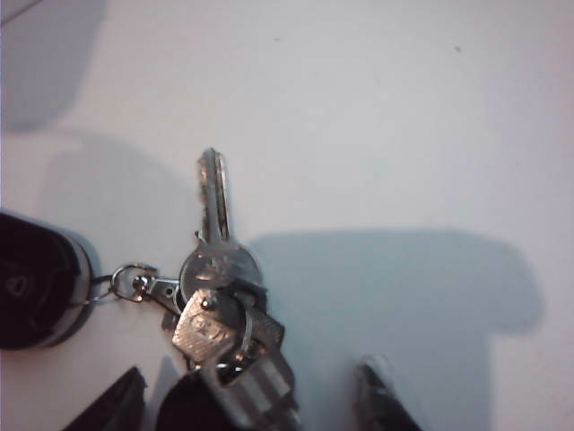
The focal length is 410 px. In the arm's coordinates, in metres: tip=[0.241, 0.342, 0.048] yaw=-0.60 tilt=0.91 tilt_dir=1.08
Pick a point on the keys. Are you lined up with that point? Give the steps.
Keys: at (220, 297)
Where the gripper would land if it went straight down: (261, 372)
Error right in the picture: about -0.013 m
Error up in the picture: about 0.019 m
Picture right, in the arm's axes = (cos(yaw), sin(yaw)) = (cos(-0.60), sin(-0.60)) = (0.825, -0.565)
Picture up, in the arm's axes = (-sin(yaw), cos(yaw)) = (0.565, 0.825)
Move = error right * picture right + error up * picture up = -0.013 * (0.825, -0.565) + 0.019 * (0.565, 0.825) = (0.000, 0.023) m
Goal = tip + move = (0.241, 0.342) + (0.000, 0.023) = (0.241, 0.365) m
Distance to move = sqrt(0.000^2 + 0.023^2) = 0.023 m
Lined up (within 0.02 m)? 0.023 >= 0.02, so no
